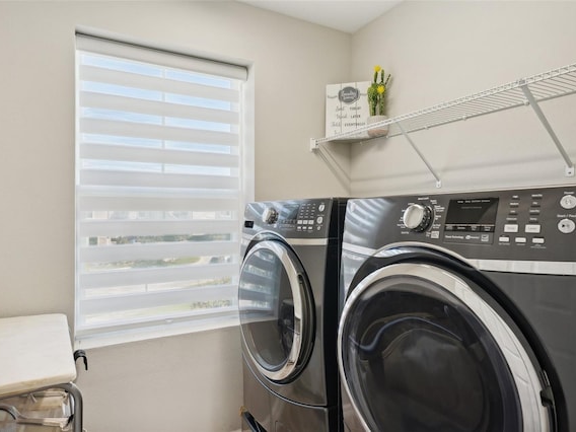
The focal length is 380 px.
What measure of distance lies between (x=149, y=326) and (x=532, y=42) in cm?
213

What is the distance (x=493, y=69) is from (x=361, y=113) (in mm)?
740

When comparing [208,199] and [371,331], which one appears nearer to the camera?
[371,331]

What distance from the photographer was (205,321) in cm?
209

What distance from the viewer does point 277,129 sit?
2.20 metres

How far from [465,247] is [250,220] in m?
1.07

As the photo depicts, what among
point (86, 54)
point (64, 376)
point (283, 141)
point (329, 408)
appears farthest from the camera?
point (283, 141)

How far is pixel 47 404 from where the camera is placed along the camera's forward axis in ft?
3.34

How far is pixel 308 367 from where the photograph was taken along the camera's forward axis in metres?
1.35

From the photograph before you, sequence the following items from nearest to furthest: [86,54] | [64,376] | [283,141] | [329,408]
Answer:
[64,376] < [329,408] < [86,54] < [283,141]

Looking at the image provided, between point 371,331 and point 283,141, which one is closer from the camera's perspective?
point 371,331

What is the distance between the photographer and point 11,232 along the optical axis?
1580 millimetres

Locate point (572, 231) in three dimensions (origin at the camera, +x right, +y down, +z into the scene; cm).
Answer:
(53, 3, 71)

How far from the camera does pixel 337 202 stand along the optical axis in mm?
1351

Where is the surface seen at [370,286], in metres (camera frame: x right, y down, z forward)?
(0.23, 0.20, 1.06)

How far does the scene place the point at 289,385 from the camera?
56.5 inches

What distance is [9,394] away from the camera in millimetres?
867

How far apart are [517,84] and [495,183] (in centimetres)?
57

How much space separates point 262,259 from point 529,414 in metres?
1.06

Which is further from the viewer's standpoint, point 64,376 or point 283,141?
point 283,141

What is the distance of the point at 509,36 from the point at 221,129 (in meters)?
1.44

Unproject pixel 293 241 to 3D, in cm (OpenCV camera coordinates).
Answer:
(2, 10, 143)

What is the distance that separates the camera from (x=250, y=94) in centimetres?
217
